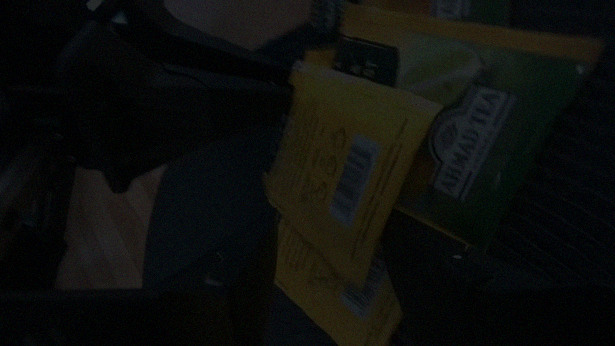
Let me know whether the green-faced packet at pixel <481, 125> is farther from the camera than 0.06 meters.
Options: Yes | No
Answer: Yes
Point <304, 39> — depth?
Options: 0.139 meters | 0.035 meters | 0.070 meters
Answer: 0.139 meters
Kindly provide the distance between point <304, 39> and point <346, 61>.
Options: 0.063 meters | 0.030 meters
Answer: 0.030 meters
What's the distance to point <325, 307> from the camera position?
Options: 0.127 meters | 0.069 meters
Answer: 0.127 meters
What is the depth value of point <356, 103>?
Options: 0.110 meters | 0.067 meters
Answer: 0.110 meters
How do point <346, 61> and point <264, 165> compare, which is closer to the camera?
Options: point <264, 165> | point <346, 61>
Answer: point <346, 61>
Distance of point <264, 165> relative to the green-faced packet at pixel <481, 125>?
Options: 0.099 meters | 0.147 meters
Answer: 0.099 meters
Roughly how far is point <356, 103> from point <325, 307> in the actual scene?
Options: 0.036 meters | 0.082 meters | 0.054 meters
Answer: 0.082 meters
